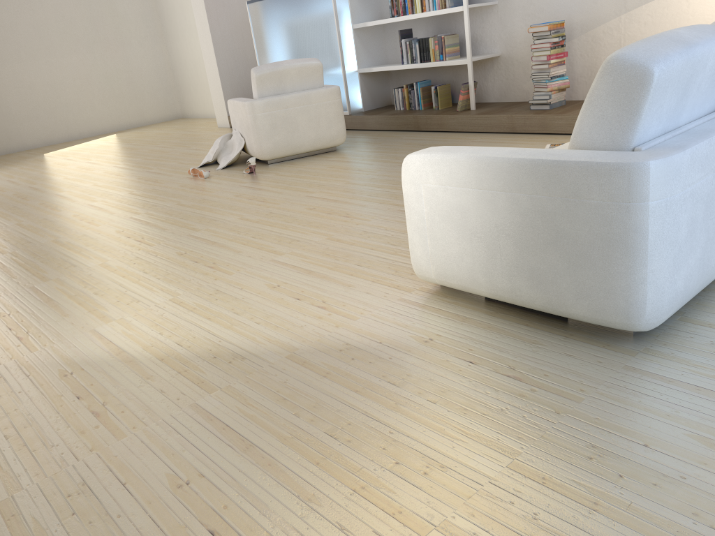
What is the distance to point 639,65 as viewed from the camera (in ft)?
5.41

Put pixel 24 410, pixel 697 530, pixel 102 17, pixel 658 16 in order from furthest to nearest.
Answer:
1. pixel 102 17
2. pixel 658 16
3. pixel 24 410
4. pixel 697 530

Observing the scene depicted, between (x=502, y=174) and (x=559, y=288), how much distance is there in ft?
1.29

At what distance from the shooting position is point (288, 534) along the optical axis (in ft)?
4.35

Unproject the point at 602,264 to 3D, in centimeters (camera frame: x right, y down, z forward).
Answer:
(70, -1, 176)

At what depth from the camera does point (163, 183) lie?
547 centimetres

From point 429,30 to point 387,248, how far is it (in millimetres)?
4343

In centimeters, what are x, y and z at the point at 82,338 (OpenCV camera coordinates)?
(-110, 28, 248)

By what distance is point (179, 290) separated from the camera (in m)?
2.84

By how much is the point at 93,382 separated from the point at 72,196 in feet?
12.7

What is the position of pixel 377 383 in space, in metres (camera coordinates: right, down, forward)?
(0.06, 0.35, 1.85)

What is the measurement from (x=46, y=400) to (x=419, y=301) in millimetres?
1335

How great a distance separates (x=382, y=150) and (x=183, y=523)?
4443 millimetres

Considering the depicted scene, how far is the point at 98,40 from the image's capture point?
1035cm

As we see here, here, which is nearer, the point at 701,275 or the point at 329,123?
the point at 701,275

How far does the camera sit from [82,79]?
33.8 ft

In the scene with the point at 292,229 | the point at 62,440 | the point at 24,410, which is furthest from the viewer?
the point at 292,229

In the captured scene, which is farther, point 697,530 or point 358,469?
point 358,469

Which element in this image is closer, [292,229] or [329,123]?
[292,229]

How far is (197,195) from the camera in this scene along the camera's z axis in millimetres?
4758

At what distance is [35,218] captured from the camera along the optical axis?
4789mm

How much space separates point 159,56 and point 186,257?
900 centimetres

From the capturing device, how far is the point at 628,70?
5.47ft
